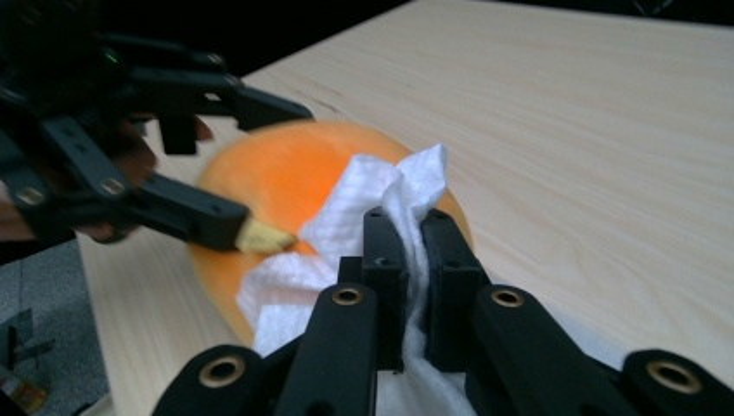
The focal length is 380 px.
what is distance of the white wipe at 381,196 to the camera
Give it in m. 0.101 m
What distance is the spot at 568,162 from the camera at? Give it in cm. 27.6 cm
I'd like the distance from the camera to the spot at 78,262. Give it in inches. 53.7 in
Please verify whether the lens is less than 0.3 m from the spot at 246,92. yes
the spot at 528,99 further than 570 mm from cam no
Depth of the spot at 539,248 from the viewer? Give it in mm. 226 mm
